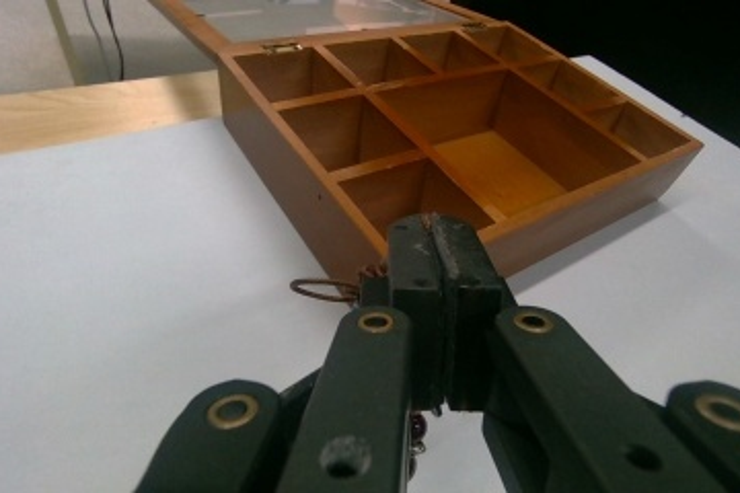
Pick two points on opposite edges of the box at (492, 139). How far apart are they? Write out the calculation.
True size ~ 30.6 cm
Edges: (237, 139), (695, 139)
Apparent size = 695 - 237 = 458 px
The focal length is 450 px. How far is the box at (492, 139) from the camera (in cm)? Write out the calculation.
Distance from the camera = focal length * true size / apparent size = 450 * 30.6 / 458 = 30.1 cm
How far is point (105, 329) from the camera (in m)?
0.196
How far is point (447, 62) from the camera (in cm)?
37.2
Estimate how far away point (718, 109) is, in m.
0.928
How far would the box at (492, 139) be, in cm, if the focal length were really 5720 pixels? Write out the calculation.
Distance from the camera = focal length * true size / apparent size = 5720 * 30.6 / 458 = 382.2 cm
